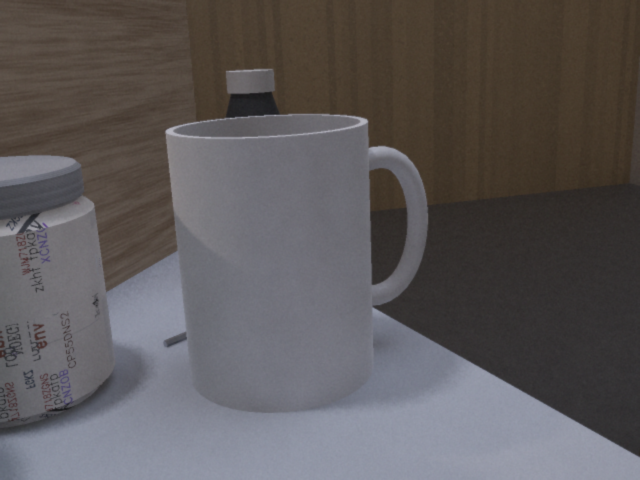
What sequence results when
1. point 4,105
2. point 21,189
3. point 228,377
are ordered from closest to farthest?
1. point 21,189
2. point 228,377
3. point 4,105

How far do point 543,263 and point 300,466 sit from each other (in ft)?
10.234

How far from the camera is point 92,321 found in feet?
0.963

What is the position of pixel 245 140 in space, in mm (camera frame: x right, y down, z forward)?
(-27, -37, 253)

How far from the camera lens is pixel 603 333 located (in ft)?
7.917

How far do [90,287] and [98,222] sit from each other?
0.469ft

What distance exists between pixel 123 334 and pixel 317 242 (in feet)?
0.505

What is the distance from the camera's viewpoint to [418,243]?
334mm

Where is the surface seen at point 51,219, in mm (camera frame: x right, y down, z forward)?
(-106, -8, 271)

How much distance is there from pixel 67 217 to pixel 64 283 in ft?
0.088

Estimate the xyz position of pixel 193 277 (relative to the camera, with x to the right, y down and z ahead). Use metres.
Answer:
(-0.052, 0.015, 0.282)

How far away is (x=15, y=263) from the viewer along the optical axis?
0.262 metres

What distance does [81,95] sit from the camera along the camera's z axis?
1.327 feet

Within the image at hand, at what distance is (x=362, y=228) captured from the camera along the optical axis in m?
0.286

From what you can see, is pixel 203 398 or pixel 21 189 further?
pixel 203 398

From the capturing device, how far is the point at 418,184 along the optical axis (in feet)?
1.068

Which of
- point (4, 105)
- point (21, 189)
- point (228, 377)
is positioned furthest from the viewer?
point (4, 105)

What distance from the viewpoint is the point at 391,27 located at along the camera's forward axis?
159.99 inches

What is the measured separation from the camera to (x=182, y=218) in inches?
10.99

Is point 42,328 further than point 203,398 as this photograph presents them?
No

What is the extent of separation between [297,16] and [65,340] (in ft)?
12.631

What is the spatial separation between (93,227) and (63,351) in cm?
5.4

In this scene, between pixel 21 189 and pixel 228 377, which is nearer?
pixel 21 189
